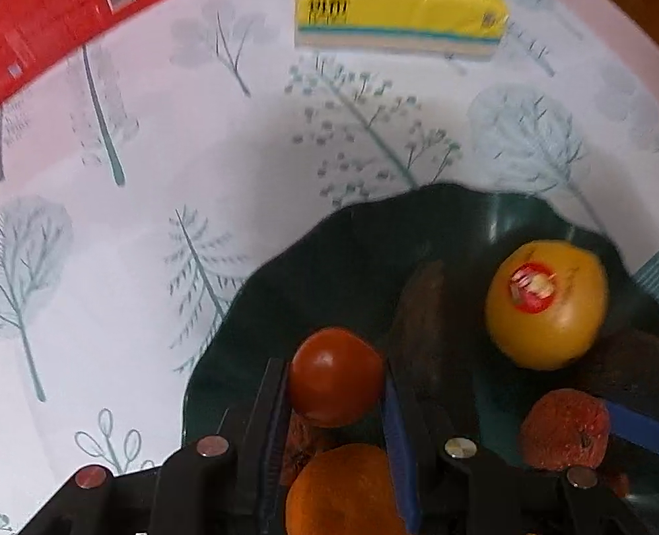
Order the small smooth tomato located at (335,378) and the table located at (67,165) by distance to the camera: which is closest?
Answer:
the small smooth tomato
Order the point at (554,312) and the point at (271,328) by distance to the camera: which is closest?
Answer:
the point at (554,312)
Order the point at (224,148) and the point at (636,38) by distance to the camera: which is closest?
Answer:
the point at (224,148)
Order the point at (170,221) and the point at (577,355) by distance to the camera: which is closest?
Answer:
the point at (577,355)
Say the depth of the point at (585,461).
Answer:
9.2 cm
